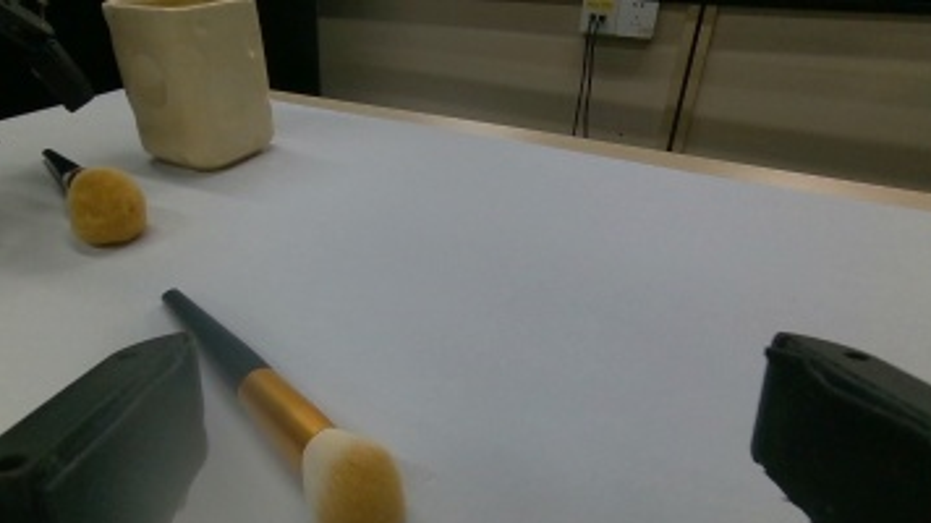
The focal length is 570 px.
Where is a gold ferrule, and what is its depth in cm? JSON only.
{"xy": [281, 411], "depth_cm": 18.8}
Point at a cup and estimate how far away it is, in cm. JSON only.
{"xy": [189, 45], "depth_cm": 36.2}
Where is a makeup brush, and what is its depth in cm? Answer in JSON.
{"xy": [105, 194], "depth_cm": 30.8}
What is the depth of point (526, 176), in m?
0.399
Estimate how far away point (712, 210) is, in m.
0.350
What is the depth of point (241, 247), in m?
0.319
